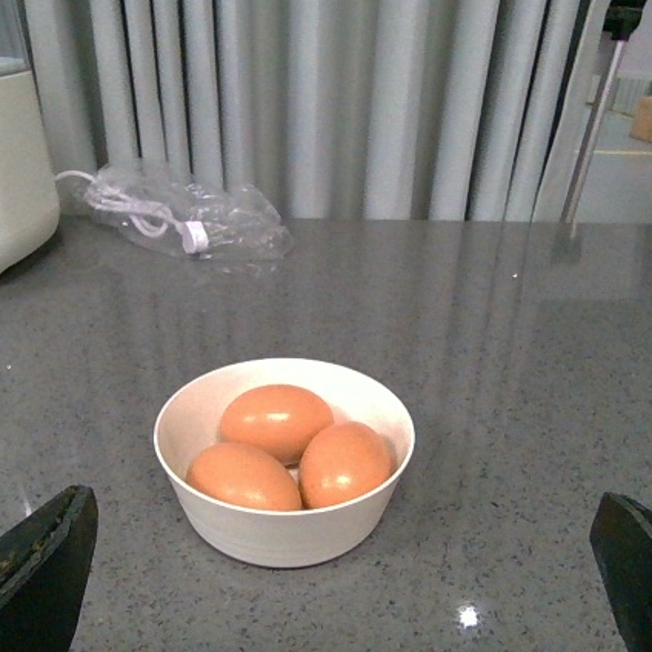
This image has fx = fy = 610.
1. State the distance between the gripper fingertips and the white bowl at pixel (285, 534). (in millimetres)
150
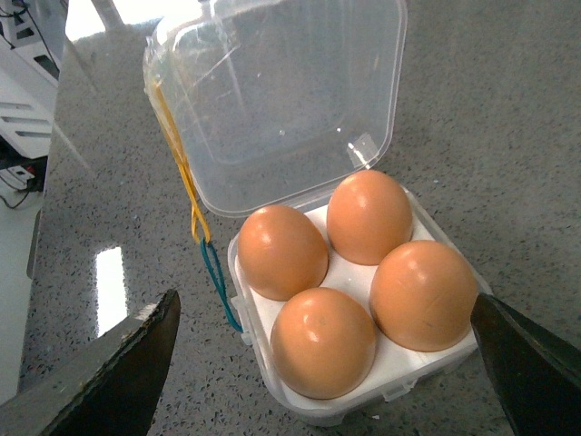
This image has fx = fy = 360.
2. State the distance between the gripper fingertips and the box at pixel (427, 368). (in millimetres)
70
